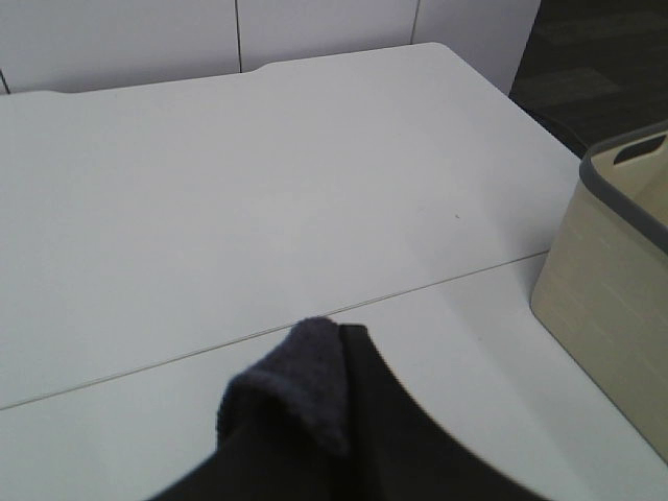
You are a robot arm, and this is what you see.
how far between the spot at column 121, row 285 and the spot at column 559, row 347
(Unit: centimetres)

Approx. 51.3cm.

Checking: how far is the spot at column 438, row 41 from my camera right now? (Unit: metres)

Approx. 1.226m.

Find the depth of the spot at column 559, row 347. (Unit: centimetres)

Approx. 59.2cm.

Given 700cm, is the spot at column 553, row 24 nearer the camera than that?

Yes.

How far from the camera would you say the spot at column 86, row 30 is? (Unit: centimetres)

Approx. 87.1cm.

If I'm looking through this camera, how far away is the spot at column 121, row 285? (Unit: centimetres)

Approx. 61.0cm.

